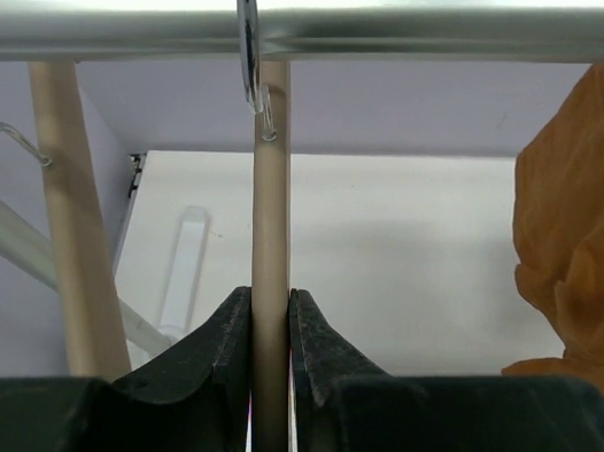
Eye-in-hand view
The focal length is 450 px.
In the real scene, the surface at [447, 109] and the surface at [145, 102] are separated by 37.7 centimeters, point to point.
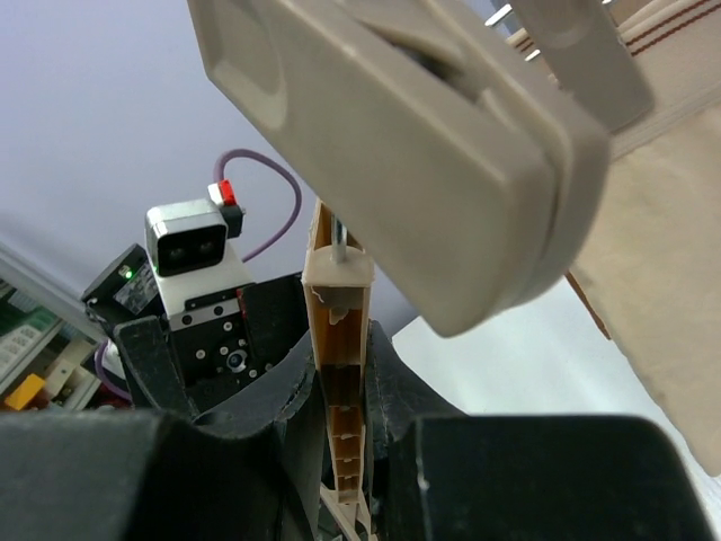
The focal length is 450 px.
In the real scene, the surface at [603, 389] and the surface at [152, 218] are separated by 42.9 centimeters, point to point.
